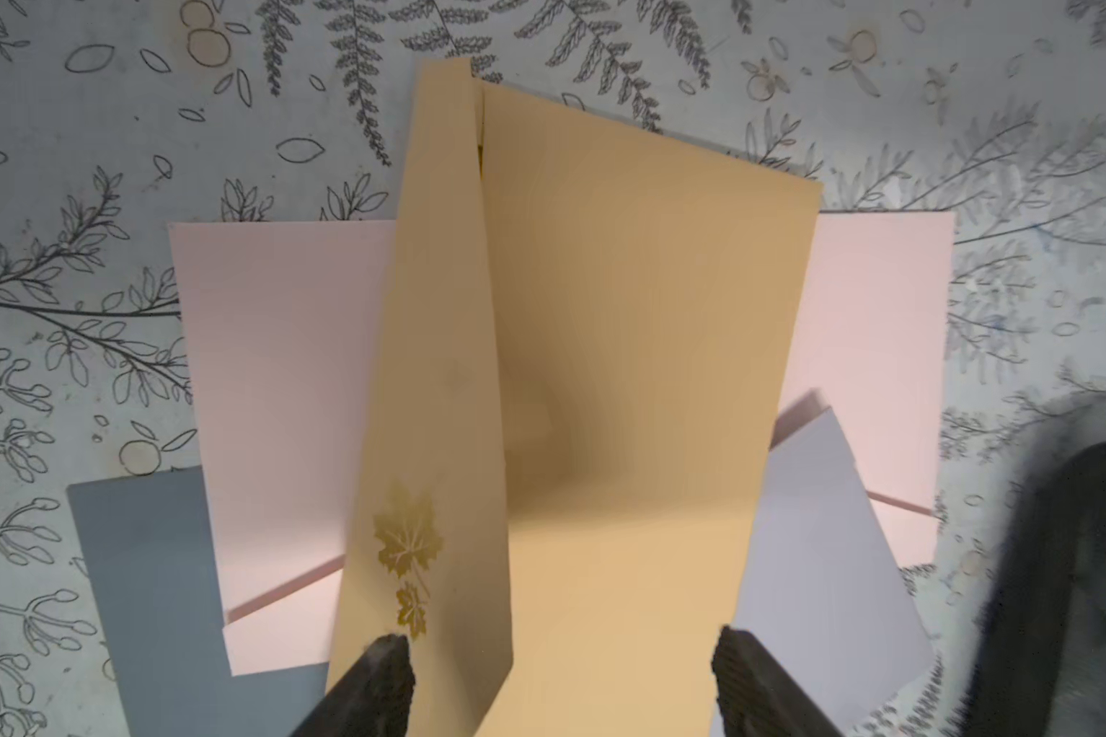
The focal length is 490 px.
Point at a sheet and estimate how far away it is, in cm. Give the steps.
Pixel: (827, 604)
Opposite edges: (736, 611), (889, 548)
Size in pixels = √((889 - 736)² + (611 - 548)²) = 165 px
Physical size ≈ 5.5 cm
Depth = focal length · physical size / size in pixels = 490 · 5.5 / 165 = 16.3 cm
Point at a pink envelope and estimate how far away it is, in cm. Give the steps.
Pixel: (279, 283)
Opposite edges: (282, 223), (288, 666)
Size in pixels = √((288 - 282)² + (666 - 223)²) = 443 px
Physical size ≈ 11.0 cm
Depth = focal length · physical size / size in pixels = 490 · 11.0 / 443 = 12.2 cm
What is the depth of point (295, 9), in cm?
11.3
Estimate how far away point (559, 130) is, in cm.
12.4
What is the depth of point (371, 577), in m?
0.123
